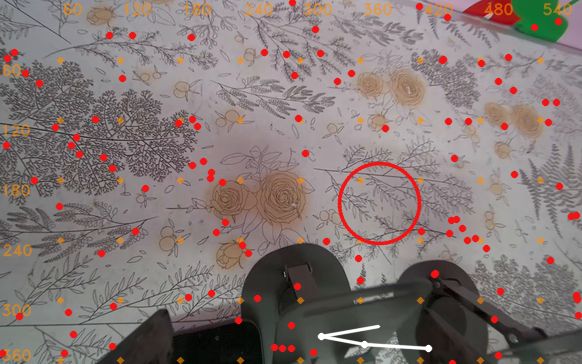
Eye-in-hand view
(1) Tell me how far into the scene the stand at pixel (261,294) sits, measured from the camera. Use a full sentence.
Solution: The stand at pixel (261,294) appears at a camera distance of 18.3 cm.
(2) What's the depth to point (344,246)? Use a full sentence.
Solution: Point (344,246) sits 20.3 cm from the camera.
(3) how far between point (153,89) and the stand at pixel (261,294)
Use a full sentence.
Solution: A string stretched from point (153,89) to the stand at pixel (261,294) would measure 17.8 cm.
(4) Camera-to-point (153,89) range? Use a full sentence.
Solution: The camera's distance to point (153,89) comes out to 21.1 cm.
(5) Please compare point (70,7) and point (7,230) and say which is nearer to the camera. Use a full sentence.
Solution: Checking point (70,7) against point (7,230), the one with less depth is point (7,230).
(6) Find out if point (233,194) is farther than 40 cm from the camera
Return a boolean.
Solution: false
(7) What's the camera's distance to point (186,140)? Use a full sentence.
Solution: In camera coordinates, point (186,140) has a depth of 20.4 cm.
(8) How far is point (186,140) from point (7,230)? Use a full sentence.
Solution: A straight line from point (186,140) to point (7,230) would be 12.3 cm long.
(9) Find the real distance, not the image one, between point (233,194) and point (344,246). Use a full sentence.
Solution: The vector from point (233,194) to point (344,246) has a length of 9.7 cm.
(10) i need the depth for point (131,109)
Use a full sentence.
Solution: Point (131,109) is at a depth of 20.3 cm.
